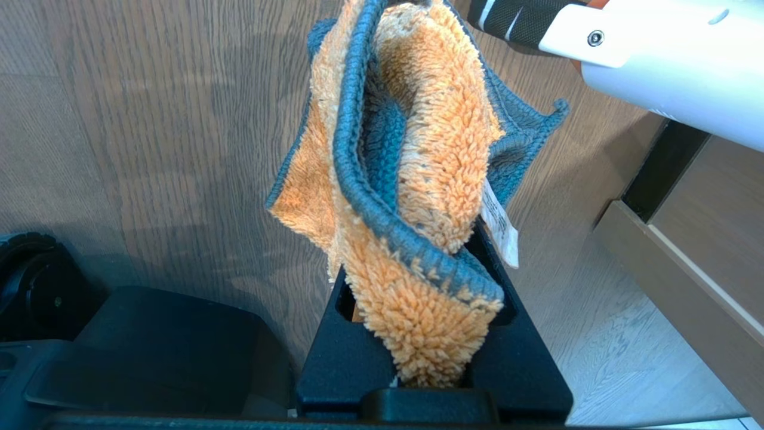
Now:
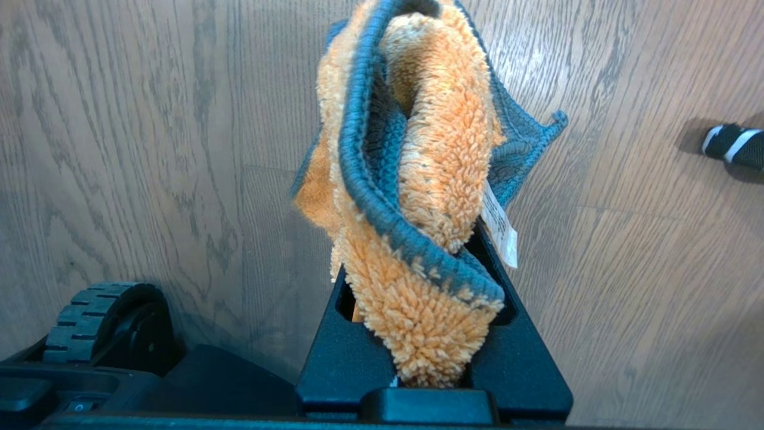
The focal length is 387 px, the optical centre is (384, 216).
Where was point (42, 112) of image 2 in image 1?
out of view
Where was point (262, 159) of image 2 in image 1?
out of view
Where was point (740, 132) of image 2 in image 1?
out of view
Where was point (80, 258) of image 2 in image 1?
out of view
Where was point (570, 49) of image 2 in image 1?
out of view
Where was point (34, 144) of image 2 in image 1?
out of view
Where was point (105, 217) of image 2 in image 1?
out of view
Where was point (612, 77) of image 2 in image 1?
out of view
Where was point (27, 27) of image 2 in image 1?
out of view
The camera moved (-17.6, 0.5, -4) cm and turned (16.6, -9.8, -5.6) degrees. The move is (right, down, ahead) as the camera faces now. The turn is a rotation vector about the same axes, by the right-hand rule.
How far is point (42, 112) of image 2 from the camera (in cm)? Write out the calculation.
In image 1: out of view, so can't triangulate
Estimated depth: about 42.5 cm
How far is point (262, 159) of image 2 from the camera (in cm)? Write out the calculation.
In image 1: out of view, so can't triangulate
Estimated depth: about 43.4 cm
